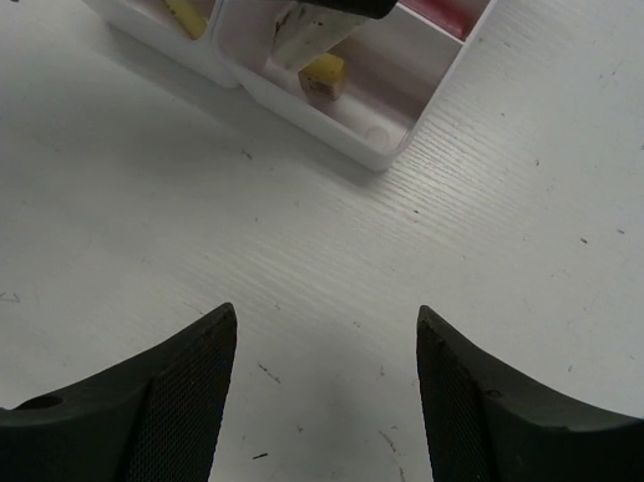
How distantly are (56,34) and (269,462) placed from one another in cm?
27.5

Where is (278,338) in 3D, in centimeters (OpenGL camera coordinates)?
(-2.5, -5.6, -28.1)

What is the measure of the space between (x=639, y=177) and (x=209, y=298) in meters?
0.26

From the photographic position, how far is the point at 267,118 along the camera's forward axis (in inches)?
11.02

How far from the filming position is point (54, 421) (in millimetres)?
62

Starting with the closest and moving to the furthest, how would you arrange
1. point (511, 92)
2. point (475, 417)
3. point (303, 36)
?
point (475, 417)
point (303, 36)
point (511, 92)

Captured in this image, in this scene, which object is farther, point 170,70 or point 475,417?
point 170,70

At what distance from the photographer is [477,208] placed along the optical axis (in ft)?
0.90

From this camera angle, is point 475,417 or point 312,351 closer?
point 475,417

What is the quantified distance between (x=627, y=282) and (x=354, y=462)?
7.46 inches

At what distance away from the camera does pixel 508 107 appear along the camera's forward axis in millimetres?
273

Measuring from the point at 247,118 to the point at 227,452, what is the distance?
19.3 cm

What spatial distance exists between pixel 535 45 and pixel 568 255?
120 millimetres

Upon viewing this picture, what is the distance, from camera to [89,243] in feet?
0.94

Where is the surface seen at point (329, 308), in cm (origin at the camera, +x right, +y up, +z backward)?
(0.4, -3.9, -27.9)

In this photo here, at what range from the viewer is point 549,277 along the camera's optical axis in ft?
0.89

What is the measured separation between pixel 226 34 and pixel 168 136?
8.8 cm

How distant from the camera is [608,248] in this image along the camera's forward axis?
270 millimetres

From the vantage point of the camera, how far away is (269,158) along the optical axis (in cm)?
28.0

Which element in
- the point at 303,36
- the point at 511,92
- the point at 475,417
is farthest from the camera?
the point at 511,92

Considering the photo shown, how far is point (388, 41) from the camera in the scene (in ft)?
0.71

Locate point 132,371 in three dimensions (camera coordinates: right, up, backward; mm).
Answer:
(-36, -25, -94)

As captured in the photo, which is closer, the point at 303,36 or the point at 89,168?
the point at 303,36
